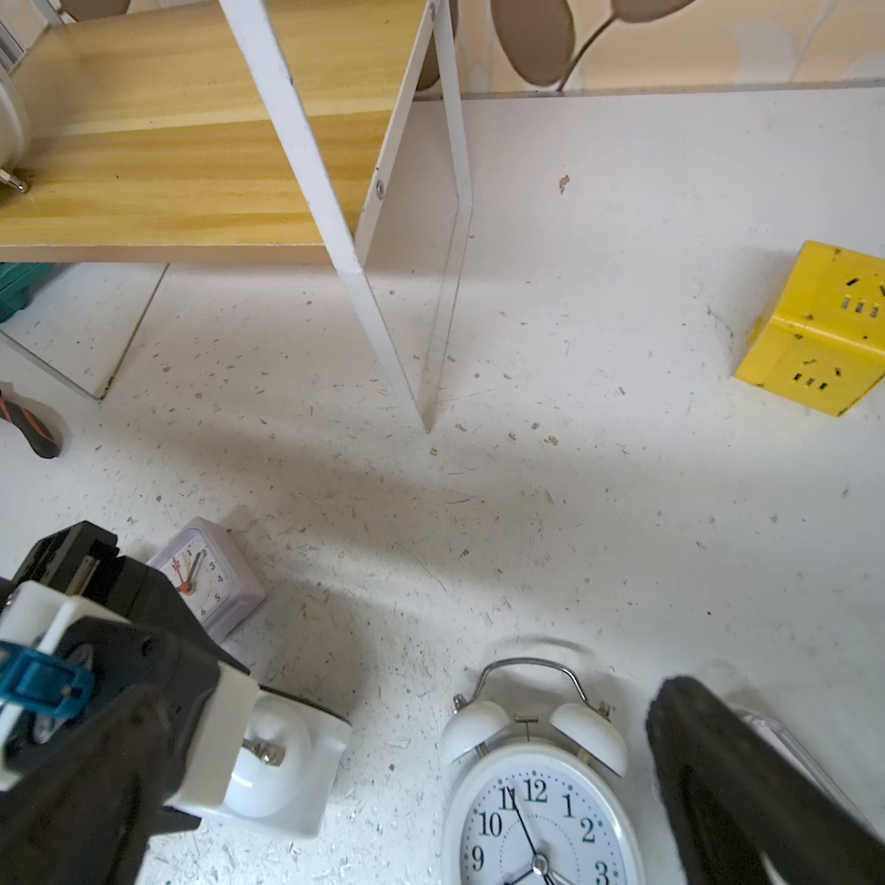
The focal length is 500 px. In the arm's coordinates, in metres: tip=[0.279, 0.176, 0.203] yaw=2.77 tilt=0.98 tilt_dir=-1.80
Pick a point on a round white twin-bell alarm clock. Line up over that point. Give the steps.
Round white twin-bell alarm clock: pixel (535, 821)
Where the gripper would land: (476, 723)
Offset right in the image ≈ 0.023 m
Offset up in the image ≈ -0.035 m
Image right, in the arm's axes = (cos(yaw), sin(yaw)) = (cos(2.77), sin(2.77)) = (-0.932, 0.363)
Image up, in the arm's axes = (-sin(yaw), cos(yaw)) = (-0.363, -0.932)
Move = offset right · image right + offset up · image up = 0.023 · (-0.932, 0.363) + (-0.035) · (-0.363, -0.932) = (-0.009, 0.041) m
New position = tip + move = (0.279, 0.176) + (-0.009, 0.041) = (0.270, 0.217) m
Distance to move = √((-0.009)² + 0.041²) = 0.042 m
Lined up to begin with (within 0.02 m)? 0.042 ≥ 0.02, so no
